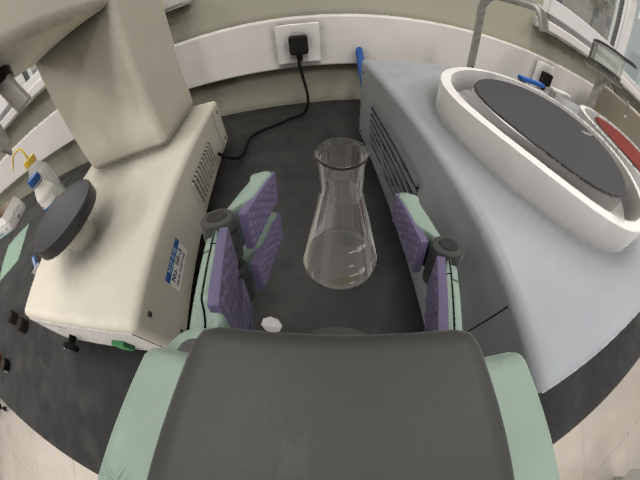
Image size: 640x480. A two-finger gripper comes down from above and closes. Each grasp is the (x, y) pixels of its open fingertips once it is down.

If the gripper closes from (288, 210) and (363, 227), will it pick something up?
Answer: No

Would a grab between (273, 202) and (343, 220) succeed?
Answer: No

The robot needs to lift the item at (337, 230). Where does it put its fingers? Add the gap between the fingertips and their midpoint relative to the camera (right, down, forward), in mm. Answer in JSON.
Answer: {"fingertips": [[302, 195], [380, 196]], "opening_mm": 59, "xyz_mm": [16, -33, 184]}

